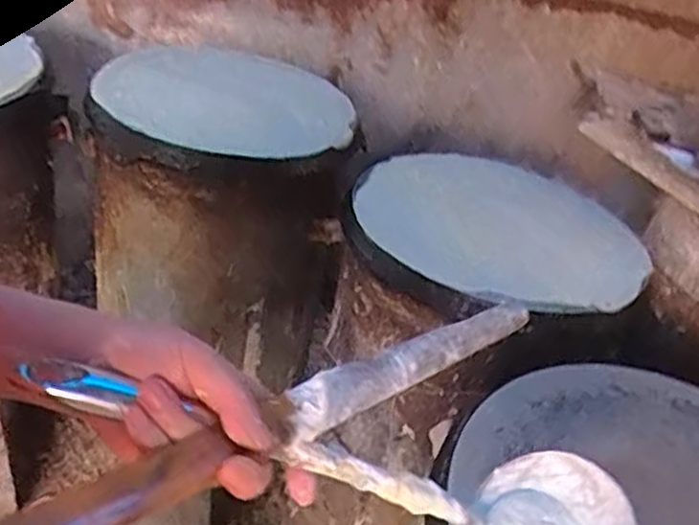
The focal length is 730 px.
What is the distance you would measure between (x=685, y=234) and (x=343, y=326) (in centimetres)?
47.2

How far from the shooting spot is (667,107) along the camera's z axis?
122.4cm

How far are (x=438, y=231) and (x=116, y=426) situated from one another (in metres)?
0.60

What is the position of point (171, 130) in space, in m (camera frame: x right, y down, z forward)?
(-0.228, -0.169, 0.940)

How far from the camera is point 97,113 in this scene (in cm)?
96.6

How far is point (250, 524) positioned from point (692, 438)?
99.8 centimetres

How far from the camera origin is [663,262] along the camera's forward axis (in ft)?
3.36

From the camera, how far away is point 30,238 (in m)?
1.11

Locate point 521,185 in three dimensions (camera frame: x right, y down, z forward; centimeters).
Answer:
(24.3, -10.9, 103.7)

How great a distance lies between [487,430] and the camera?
2.074ft

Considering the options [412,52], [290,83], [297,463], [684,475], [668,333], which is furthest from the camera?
[412,52]

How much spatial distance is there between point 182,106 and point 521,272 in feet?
1.68

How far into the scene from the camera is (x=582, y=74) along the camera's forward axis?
1.33m

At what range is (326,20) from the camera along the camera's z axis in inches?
53.15

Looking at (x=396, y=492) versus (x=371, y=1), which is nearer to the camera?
(x=396, y=492)

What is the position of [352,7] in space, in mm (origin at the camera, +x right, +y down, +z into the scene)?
(6, -464, 1331)

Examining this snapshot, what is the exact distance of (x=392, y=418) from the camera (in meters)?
0.91

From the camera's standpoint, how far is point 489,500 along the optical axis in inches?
17.95

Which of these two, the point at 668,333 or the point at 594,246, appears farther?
the point at 668,333

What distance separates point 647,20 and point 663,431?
0.87 meters

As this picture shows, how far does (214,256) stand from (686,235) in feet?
2.09

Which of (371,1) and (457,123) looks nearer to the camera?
(371,1)

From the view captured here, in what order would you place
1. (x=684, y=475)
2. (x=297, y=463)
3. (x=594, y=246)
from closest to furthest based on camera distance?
(x=297, y=463) < (x=684, y=475) < (x=594, y=246)
